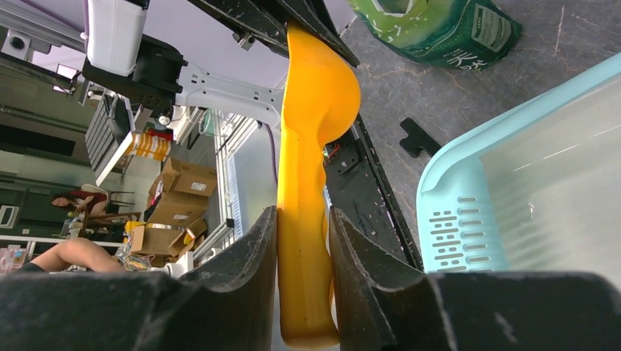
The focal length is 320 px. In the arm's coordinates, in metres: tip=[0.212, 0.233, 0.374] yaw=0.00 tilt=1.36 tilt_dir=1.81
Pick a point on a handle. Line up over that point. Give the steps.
Handle: pixel (309, 332)
Spot straight below the gripper: (506, 257)
Error right in the picture ~ 0.020 m (as if seen from straight overhead; perspective puts the point's pixel left of the landing spot)
Error up in the picture ~ -0.049 m
Picture right, in the arm's axes = (cos(yaw), sin(yaw)) = (cos(0.00), sin(0.00)) = (1.000, 0.000)
Picture up, in the arm's axes = (-sin(yaw), cos(yaw)) = (0.000, 1.000)
Move = error right * picture right + error up * picture up = 0.020 * (1.000, 0.000) + (-0.049) * (0.000, 1.000) = (0.020, -0.049) m
Target = tip + move = (0.212, 0.233) + (0.020, -0.049) = (0.232, 0.184) m
Distance to move = sqrt(0.020**2 + (-0.049)**2) = 0.053 m
Lined up to begin with (within 0.02 m)? 0.053 >= 0.02, so no
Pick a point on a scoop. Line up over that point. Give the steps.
Scoop: pixel (322, 89)
Spot straight below the gripper: (506, 257)
Error right in the picture ~ 0.006 m (as if seen from straight overhead; perspective puts the point's pixel left of the landing spot)
Error up in the picture ~ 0.072 m
Picture right, in the arm's axes = (cos(yaw), sin(yaw)) = (cos(0.00), sin(0.00)) = (1.000, 0.000)
Picture up, in the arm's axes = (-sin(yaw), cos(yaw)) = (0.000, 1.000)
Move = error right * picture right + error up * picture up = 0.006 * (1.000, 0.000) + 0.072 * (0.000, 1.000) = (0.006, 0.072) m
Target = tip + move = (0.212, 0.233) + (0.006, 0.072) = (0.218, 0.305) m
Distance to move = sqrt(0.006**2 + 0.072**2) = 0.072 m
Lined up to begin with (within 0.02 m)? 0.072 >= 0.02, so no
